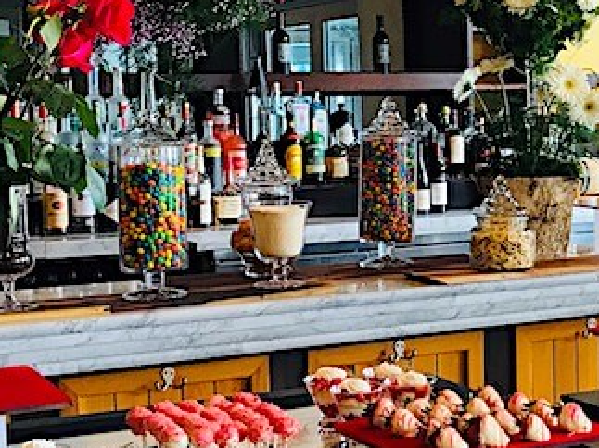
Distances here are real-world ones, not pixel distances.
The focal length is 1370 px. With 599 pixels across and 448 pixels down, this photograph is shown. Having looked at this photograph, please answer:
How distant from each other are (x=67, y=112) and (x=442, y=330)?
164 centimetres

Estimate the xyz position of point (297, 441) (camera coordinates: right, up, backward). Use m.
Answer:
(0.00, -0.36, -2.28)

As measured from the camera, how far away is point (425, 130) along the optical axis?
18.6ft

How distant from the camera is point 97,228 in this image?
4924 mm

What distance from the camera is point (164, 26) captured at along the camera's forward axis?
14.3 feet

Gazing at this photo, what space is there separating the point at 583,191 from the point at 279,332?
114cm

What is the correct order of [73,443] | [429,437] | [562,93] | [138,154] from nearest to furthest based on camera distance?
[429,437]
[73,443]
[138,154]
[562,93]

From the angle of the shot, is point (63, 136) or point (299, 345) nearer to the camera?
point (299, 345)

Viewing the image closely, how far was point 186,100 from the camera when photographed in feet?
17.9

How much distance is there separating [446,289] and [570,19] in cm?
86

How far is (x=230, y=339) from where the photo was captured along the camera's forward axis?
317 centimetres

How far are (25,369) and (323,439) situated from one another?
49 cm

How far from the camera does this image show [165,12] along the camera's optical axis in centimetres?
432

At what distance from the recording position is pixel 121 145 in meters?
3.20

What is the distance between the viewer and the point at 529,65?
12.3 ft

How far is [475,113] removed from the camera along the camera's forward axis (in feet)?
21.0

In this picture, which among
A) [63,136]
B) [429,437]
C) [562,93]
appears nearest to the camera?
[429,437]

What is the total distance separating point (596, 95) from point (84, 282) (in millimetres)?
1479

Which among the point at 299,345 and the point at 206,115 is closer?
the point at 299,345

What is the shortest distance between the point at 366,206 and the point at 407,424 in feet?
5.62

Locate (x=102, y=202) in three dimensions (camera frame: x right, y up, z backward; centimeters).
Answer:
(-28, 3, -205)

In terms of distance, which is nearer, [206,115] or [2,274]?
[2,274]

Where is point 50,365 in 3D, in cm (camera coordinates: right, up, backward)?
(-52, -30, -302)
